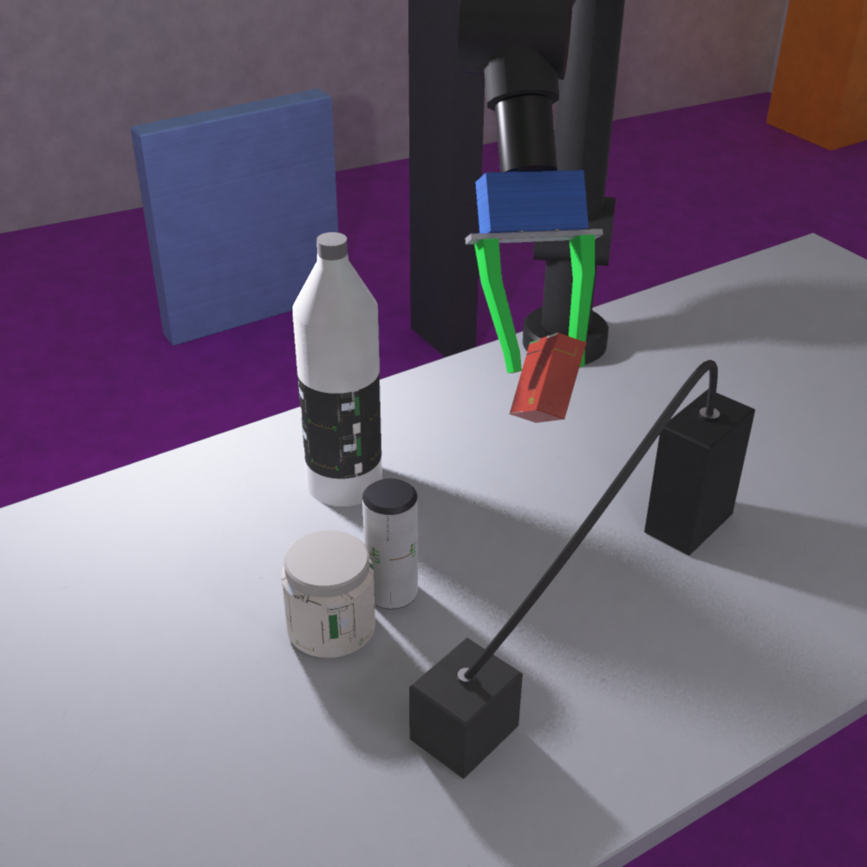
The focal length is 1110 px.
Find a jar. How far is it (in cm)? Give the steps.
Position in the image: (329, 594)
Endpoints: (325, 531), (331, 657)
Span in pixels = sqrt((331 - 325)^2 + (657 - 531)^2) = 126 px
Real span: about 12.1 cm
Distance from the camera = focal length * real span / span in pixels = 1110 * 12.1 / 126 = 106.6 cm
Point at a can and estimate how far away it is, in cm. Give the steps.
Position in the image: (392, 540)
Endpoints: (364, 544), (417, 544)
Span in pixels = 417 - 364 = 53 px
Real span: about 5.1 cm
Distance from the camera = focal length * real span / span in pixels = 1110 * 5.1 / 53 = 106.8 cm
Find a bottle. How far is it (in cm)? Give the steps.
Position in the image: (338, 377)
Endpoints: (297, 370), (379, 368)
Span in pixels = sqrt((379 - 297)^2 + (370 - 368)^2) = 82 px
Real span: about 8.6 cm
Distance from the camera = focal length * real span / span in pixels = 1110 * 8.6 / 82 = 116.4 cm
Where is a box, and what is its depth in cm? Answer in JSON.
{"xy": [548, 378], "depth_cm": 98.5}
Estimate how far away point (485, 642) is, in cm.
109.6
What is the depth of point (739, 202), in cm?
351.4
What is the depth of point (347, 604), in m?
1.035
